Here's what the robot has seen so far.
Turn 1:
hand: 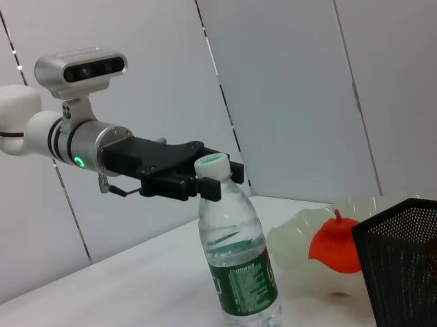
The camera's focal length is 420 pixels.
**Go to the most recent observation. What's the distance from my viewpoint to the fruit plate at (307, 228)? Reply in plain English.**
The distance from the camera to the fruit plate at (307, 228) is 22.8 inches.

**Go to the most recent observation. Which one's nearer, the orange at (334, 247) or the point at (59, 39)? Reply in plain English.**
From the camera's viewpoint, the closer of the orange at (334, 247) and the point at (59, 39) is the orange at (334, 247).

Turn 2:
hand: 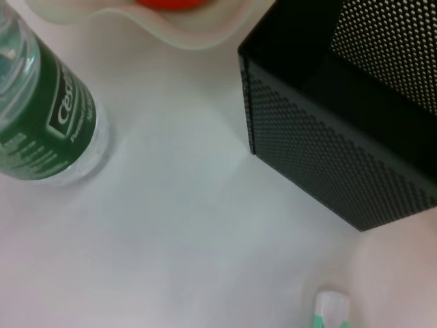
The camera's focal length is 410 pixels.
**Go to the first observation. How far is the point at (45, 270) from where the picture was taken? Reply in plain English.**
The distance between the camera and the point at (45, 270) comes out to 33.1 inches.

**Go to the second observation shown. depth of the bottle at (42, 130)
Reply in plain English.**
The depth of the bottle at (42, 130) is 6.6 inches.

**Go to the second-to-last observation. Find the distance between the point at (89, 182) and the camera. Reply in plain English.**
The point at (89, 182) has a depth from the camera of 34.4 inches.

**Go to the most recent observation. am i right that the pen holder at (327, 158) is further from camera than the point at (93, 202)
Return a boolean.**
false

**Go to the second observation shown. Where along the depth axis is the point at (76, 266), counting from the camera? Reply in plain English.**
In camera coordinates, the point at (76, 266) has a depth of 8.6 inches.

